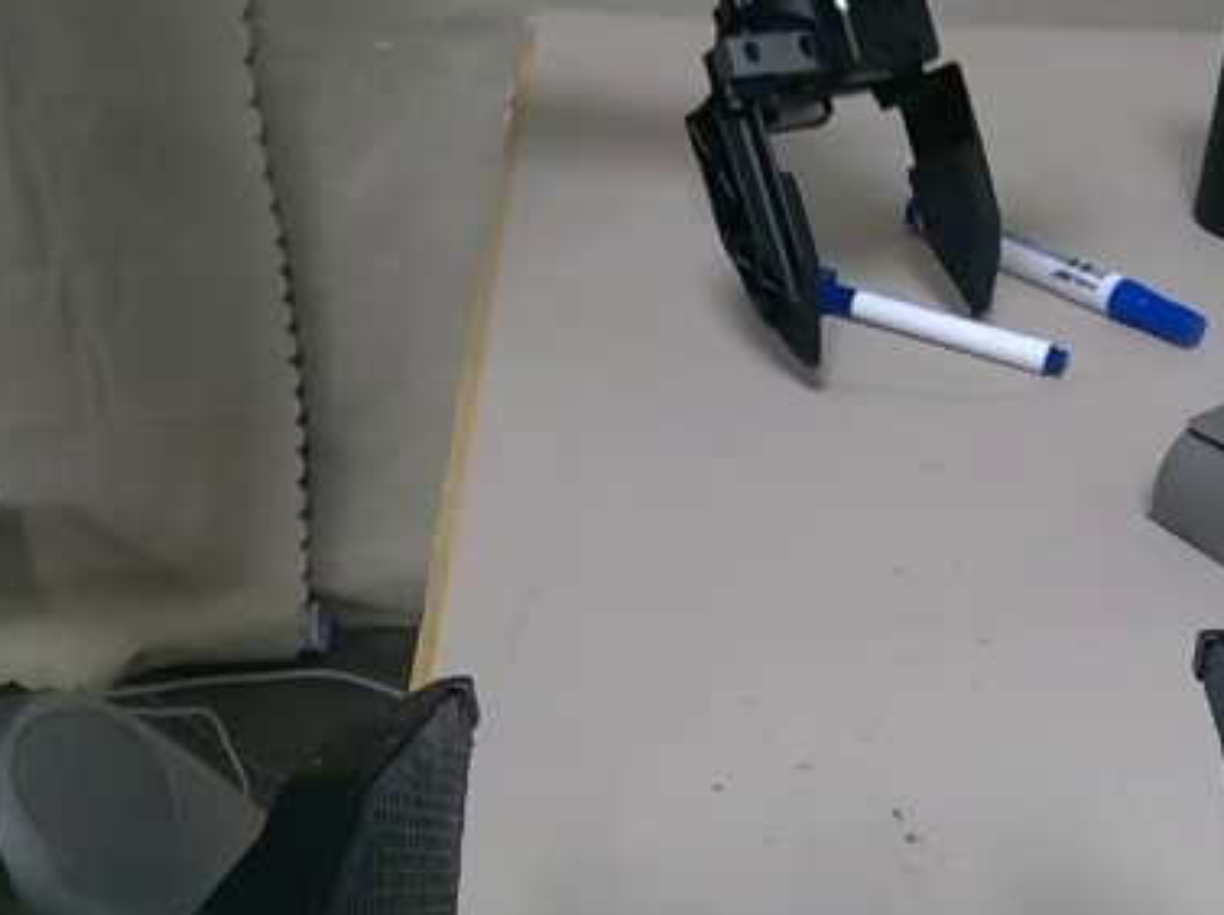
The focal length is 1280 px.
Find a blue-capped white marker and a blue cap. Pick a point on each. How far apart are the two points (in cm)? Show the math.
Blue-capped white marker: at (1040, 264), depth ≈ 43.9 cm
Blue cap: at (1134, 306), depth ≈ 41.6 cm
Offset across the image ≈ 3.3 cm
Depth offset = 43.9 - 41.6 = 2.3 cm
Distance = √(offset across the image² + depth offset²) = √(3.3² + 2.3²) = 4.0 cm
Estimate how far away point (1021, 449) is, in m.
0.35
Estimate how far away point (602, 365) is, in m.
0.37
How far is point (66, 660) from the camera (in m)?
1.37
